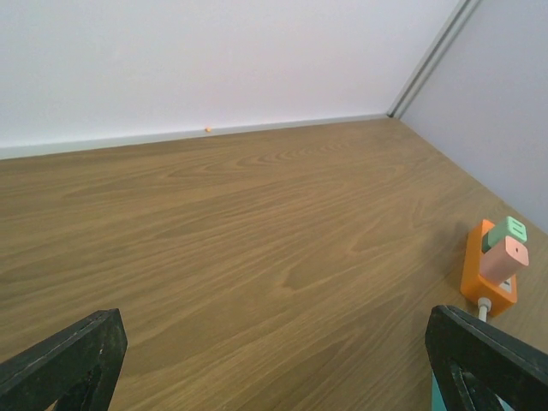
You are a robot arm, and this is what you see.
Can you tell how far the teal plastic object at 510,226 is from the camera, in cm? 40.5 cm.
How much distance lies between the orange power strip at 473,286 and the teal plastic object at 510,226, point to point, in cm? 9.0 cm.
